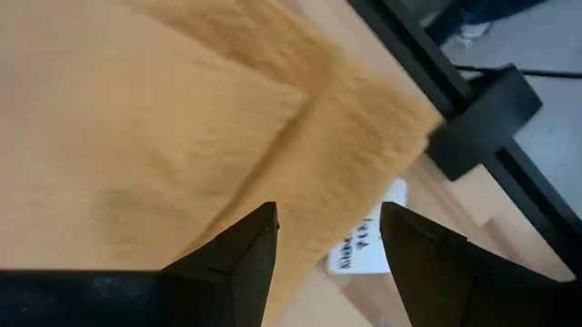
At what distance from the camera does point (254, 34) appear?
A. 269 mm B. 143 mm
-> B.
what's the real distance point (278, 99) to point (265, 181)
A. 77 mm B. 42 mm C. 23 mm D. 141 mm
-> B.
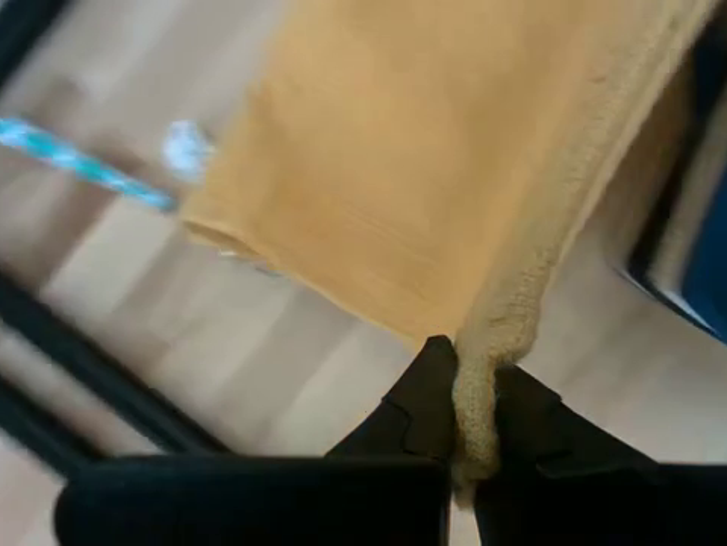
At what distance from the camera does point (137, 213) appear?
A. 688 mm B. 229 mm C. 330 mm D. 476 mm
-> C.
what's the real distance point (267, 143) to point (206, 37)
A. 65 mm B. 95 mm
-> B.
